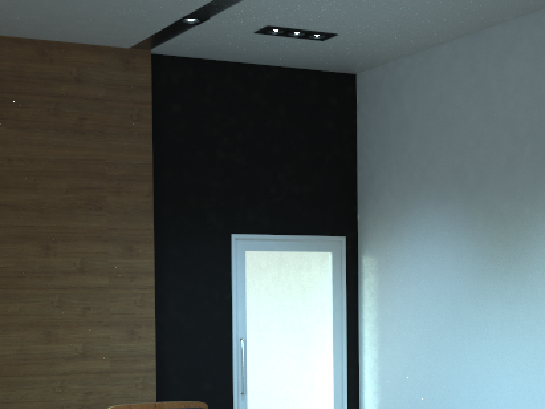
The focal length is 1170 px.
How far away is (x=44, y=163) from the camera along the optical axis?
32.3ft

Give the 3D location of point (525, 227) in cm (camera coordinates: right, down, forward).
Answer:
(196, 18, 911)

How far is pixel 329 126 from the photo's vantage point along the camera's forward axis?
36.9 ft

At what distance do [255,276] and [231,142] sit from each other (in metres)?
1.23

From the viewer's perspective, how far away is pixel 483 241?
31.4 ft

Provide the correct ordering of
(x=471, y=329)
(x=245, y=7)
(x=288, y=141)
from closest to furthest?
(x=245, y=7) < (x=471, y=329) < (x=288, y=141)

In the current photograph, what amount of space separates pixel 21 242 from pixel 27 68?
142 centimetres

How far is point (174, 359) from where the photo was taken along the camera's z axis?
406 inches

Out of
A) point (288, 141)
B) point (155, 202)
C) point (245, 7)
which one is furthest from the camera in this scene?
point (288, 141)

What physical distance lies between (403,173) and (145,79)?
2428mm

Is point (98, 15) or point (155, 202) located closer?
point (98, 15)

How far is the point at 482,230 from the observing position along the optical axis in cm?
960

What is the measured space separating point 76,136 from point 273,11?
6.82ft

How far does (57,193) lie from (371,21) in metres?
2.92

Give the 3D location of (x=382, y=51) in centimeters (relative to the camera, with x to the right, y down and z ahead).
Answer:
(96, -132, 1047)

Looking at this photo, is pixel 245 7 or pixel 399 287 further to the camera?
pixel 399 287

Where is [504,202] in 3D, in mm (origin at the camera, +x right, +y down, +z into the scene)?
(1841, -13, 9360)

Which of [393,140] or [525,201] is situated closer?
[525,201]

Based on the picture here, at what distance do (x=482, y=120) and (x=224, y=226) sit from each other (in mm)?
2510

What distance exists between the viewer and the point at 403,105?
35.1ft

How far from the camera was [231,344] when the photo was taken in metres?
10.6

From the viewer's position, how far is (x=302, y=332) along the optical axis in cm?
1096

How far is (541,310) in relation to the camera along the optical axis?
8895 mm
